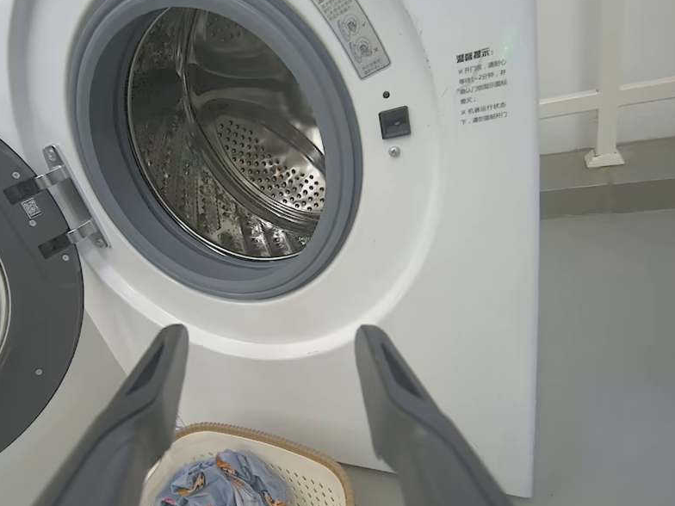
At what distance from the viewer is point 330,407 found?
0.498 meters

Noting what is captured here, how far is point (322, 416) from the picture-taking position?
0.513m

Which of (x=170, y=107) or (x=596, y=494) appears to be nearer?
(x=596, y=494)

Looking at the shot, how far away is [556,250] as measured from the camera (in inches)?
37.32

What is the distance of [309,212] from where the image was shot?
707 mm

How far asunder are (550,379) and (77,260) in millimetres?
660

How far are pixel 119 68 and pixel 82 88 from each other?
1.93 inches

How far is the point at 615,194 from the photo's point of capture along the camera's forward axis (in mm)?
966

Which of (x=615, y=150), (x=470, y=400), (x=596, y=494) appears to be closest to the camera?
(x=470, y=400)

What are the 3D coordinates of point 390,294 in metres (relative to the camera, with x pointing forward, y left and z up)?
(0.403, -0.046, -0.039)

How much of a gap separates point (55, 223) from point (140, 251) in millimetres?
100

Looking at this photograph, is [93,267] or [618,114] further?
[618,114]

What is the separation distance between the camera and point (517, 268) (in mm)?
343

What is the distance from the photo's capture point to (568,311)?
30.63 inches

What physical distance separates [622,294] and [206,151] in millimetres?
737

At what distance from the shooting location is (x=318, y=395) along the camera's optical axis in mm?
493

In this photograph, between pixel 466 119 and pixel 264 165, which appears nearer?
pixel 466 119

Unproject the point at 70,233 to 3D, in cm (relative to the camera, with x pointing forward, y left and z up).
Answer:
(44.6, 31.2, 2.4)

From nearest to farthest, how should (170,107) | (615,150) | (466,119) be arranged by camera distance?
(466,119) < (170,107) < (615,150)

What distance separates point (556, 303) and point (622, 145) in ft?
1.545

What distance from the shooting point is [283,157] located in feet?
2.277

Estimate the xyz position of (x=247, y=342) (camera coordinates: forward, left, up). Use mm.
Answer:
(501, 110, -109)

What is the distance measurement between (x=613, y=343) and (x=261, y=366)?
53.4 cm
